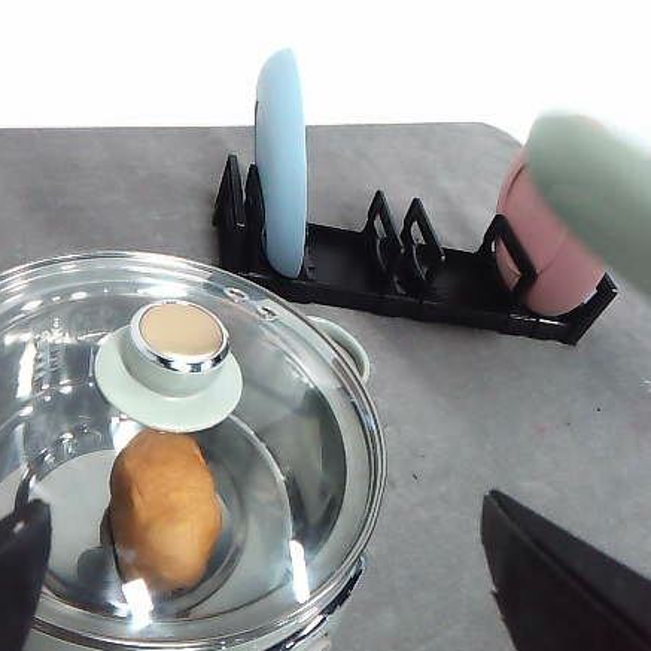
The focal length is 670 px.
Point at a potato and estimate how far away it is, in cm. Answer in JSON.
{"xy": [163, 507], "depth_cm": 35.1}
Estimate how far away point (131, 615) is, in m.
0.377
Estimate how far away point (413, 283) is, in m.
0.715
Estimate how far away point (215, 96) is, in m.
0.857
